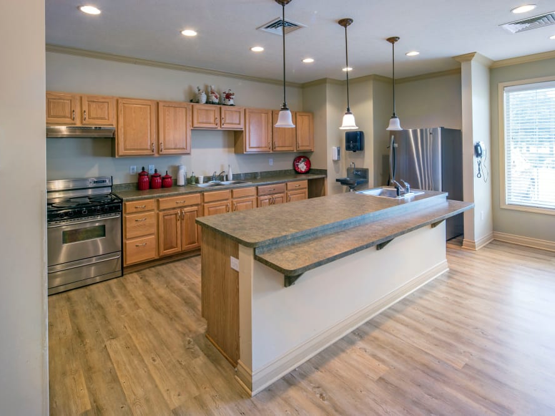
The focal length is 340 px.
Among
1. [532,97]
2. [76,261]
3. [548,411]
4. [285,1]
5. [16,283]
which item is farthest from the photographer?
[532,97]

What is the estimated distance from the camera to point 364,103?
5.76 metres

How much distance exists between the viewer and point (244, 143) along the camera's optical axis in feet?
17.3

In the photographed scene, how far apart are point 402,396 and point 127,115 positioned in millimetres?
3905

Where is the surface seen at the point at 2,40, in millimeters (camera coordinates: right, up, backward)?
(-911, 553, -1102)

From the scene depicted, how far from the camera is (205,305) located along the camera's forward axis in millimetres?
2565

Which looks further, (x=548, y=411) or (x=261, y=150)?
(x=261, y=150)

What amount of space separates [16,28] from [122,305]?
8.53ft

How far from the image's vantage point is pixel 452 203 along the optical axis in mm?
3769

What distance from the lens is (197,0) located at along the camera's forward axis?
273 cm

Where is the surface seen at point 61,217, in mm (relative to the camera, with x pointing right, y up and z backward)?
(-2149, -93, -3330)

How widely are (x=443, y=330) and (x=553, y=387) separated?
727 mm

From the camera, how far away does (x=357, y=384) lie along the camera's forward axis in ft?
6.94

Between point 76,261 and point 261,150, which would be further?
point 261,150

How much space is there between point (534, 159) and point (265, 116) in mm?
3863

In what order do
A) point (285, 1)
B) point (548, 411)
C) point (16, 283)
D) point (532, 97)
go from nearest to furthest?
1. point (16, 283)
2. point (548, 411)
3. point (285, 1)
4. point (532, 97)

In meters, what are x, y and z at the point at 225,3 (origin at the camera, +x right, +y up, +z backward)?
(-0.43, 1.69, -2.80)

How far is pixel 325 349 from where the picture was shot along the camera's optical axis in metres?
2.47

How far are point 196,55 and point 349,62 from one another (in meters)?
2.11

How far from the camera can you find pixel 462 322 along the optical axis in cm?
285

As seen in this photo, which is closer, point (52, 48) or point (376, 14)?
point (376, 14)

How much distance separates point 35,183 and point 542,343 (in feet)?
10.8

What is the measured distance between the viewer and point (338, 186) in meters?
6.19
